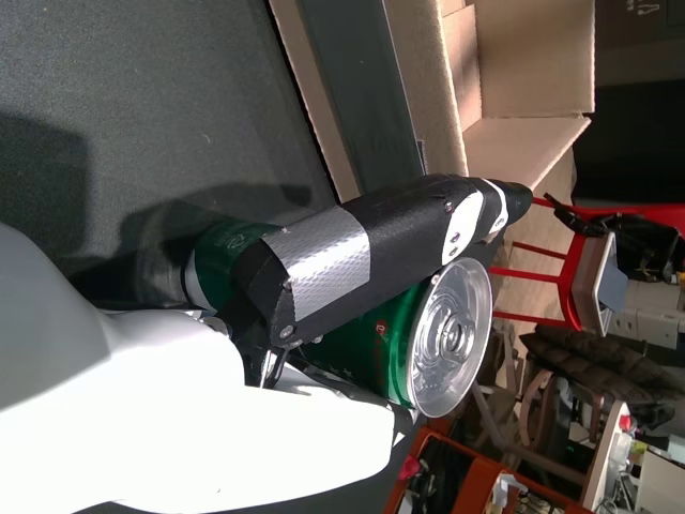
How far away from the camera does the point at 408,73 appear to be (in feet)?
0.60

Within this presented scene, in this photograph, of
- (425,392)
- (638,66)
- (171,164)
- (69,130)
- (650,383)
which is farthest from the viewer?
(638,66)

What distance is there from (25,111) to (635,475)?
6.393 ft

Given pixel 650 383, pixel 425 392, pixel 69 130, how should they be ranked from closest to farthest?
1. pixel 425 392
2. pixel 69 130
3. pixel 650 383

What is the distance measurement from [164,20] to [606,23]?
253.4 centimetres

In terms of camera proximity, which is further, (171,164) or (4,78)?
(171,164)

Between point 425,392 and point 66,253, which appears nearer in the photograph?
point 425,392

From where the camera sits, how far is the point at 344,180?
251 millimetres

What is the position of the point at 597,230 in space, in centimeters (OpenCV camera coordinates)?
(99.8, -11.4, 165.5)

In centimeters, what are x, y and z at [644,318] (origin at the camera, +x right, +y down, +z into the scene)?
(245.1, 48.5, 341.4)

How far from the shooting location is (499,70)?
1.092ft

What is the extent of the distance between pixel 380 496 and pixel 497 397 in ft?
6.26

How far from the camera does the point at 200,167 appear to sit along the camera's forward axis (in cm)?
19.8

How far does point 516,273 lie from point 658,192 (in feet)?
5.60

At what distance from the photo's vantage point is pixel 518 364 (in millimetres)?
2261

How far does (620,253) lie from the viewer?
171.0 centimetres

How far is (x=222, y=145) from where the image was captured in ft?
0.67

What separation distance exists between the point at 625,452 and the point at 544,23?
67.35 inches

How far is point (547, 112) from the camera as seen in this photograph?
1.087 ft

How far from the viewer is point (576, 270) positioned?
164.0 centimetres

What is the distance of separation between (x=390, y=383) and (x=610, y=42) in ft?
8.57

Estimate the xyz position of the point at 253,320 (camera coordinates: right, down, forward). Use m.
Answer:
(-0.021, 0.014, 0.094)

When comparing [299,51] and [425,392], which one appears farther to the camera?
[299,51]
